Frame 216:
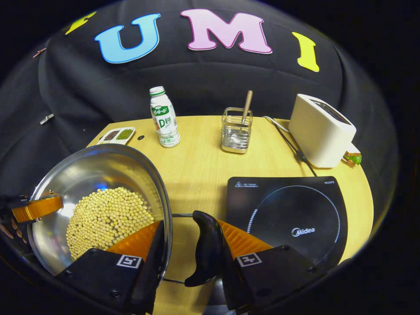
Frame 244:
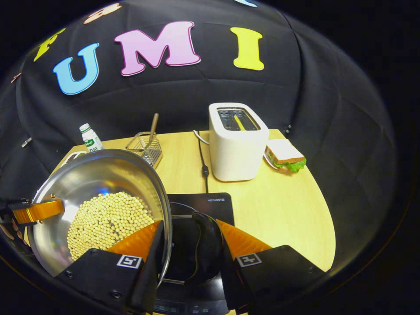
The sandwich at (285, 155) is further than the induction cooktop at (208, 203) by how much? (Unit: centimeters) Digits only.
10.8
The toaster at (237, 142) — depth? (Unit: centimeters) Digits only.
28.6
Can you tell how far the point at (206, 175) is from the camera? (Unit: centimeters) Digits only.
39.5
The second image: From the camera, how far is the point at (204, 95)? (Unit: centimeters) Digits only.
62.6
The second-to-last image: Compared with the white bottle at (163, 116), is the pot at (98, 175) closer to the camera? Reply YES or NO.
YES
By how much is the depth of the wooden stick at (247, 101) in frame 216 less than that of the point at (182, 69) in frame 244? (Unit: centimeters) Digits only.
13.7
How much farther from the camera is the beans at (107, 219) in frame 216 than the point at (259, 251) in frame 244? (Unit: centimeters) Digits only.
8.5
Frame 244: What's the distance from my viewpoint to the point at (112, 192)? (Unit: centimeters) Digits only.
18.9
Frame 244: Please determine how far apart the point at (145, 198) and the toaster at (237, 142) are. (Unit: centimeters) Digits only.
20.9
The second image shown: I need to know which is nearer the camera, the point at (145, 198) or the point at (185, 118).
point at (145, 198)
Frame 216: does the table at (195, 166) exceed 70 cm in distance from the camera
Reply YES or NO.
NO
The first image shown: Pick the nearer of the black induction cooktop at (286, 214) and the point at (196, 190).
black induction cooktop at (286, 214)
